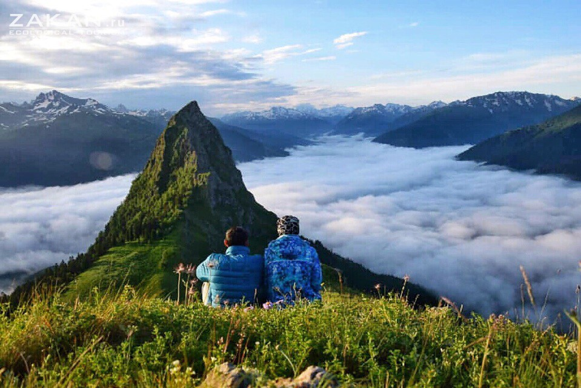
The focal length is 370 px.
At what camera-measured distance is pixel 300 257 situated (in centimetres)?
928

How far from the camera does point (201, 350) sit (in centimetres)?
447

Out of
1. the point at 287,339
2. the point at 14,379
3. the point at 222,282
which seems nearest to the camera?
the point at 14,379

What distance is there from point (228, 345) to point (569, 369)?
4.14 metres

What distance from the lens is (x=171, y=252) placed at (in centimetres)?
7531

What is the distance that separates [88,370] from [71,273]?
79.8m

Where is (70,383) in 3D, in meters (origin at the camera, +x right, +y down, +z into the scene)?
(-1.99, 1.71, 3.31)

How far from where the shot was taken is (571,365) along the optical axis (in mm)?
4266

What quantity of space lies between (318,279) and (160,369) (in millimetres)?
5648

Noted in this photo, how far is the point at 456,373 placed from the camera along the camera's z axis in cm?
407

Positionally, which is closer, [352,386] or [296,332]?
[352,386]

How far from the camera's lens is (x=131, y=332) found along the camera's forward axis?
379 cm

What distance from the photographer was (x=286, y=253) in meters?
9.25

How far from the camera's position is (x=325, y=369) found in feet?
13.0

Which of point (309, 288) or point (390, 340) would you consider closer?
point (390, 340)

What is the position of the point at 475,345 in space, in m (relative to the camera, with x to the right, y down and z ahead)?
(2.36, 1.93, 4.69)

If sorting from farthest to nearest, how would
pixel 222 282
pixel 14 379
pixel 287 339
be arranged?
pixel 222 282
pixel 287 339
pixel 14 379

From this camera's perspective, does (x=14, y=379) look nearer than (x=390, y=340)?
Yes

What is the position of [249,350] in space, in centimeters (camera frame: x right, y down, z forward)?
(-53, 200, 470)

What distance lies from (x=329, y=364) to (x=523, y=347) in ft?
8.94

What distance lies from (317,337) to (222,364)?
1.41m

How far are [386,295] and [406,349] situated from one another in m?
2.14

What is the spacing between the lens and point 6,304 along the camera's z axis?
5.25 metres
